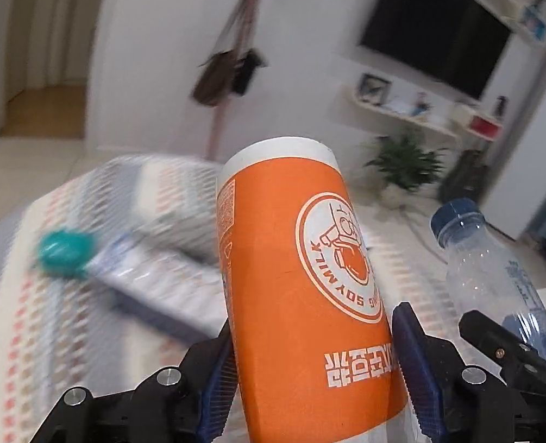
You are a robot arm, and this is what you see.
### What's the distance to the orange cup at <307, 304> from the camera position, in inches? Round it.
Its depth is about 4 in.

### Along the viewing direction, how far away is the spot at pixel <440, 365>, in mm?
Depth: 77 mm.

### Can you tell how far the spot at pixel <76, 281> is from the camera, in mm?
Approximately 245 mm.

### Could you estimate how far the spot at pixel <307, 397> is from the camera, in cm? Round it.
About 9 cm.

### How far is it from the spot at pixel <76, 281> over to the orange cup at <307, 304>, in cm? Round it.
Somewhere around 23 cm.

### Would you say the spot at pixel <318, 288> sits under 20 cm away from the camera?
yes

